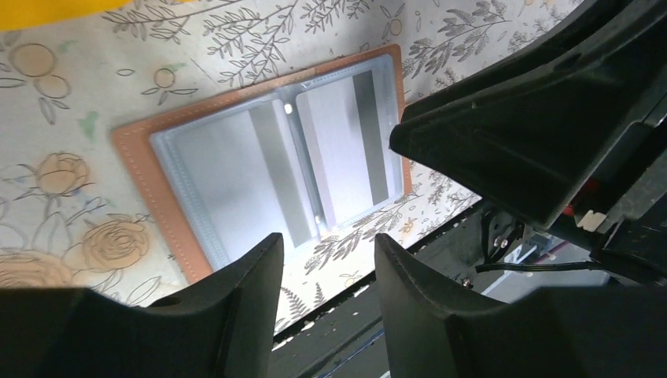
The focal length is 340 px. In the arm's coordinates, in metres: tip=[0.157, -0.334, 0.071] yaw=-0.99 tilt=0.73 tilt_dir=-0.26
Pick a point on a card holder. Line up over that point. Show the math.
Card holder: at (283, 165)
Where the gripper would land: (273, 189)
Gap right in the picture ~ 0.007 m
Gap up in the picture ~ 0.013 m
Picture right, in the arm's axes = (cos(yaw), sin(yaw)) = (cos(-0.99), sin(-0.99)) = (0.549, -0.836)
Picture up, in the arm's axes = (-sin(yaw), cos(yaw)) = (0.836, 0.549)
Move = gap right * picture right + gap up * picture up = 0.007 * (0.549, -0.836) + 0.013 * (0.836, 0.549) = (0.015, 0.001) m
New position = tip + move = (0.157, -0.334) + (0.015, 0.001) = (0.172, -0.333) m
Distance to move = sqrt(0.015**2 + 0.001**2) = 0.015 m
Lined up before the move (within 0.02 m)? 0.015 < 0.02, so yes
